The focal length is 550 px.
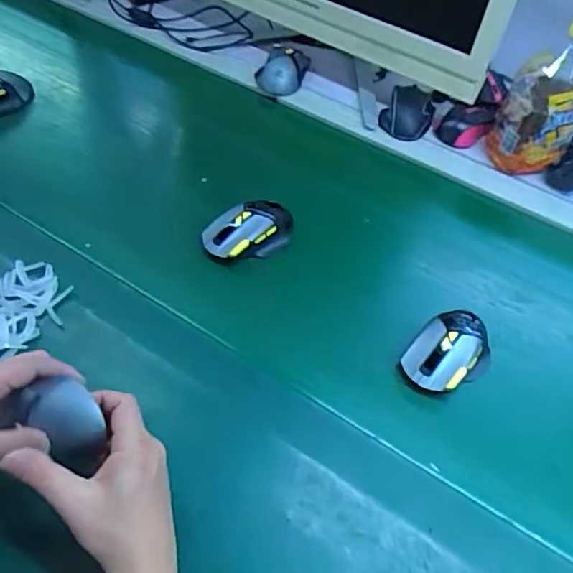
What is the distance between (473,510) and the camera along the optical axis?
1.592ft

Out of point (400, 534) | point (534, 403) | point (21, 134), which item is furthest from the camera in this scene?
point (21, 134)

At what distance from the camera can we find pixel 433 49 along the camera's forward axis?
73.6 cm

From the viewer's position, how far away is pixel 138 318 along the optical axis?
602 mm

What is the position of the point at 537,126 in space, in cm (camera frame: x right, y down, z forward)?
(31.1, -19.9, 68.1)

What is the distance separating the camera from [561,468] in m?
0.532

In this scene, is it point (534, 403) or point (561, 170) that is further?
point (561, 170)

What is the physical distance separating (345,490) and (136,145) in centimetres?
57.1

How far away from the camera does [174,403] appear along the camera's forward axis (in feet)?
1.792

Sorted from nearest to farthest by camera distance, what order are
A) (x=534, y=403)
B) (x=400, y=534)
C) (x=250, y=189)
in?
(x=400, y=534) < (x=534, y=403) < (x=250, y=189)

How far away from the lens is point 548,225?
2.319ft

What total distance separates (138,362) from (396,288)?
297 millimetres

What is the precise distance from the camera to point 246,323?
1.989 ft

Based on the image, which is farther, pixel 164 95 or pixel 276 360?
pixel 164 95

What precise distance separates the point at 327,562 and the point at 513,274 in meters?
0.388

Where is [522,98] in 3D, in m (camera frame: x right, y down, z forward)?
(0.294, -0.234, 0.684)

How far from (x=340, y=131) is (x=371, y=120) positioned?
4.9 centimetres

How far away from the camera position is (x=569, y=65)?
2.170ft

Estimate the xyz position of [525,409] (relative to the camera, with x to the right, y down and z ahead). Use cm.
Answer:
(24.5, 12.6, 56.3)

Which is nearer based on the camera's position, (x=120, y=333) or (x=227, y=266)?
(x=120, y=333)

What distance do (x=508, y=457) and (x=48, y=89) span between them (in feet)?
2.718

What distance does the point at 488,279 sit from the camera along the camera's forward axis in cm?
64.8

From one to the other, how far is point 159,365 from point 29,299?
6.20 inches
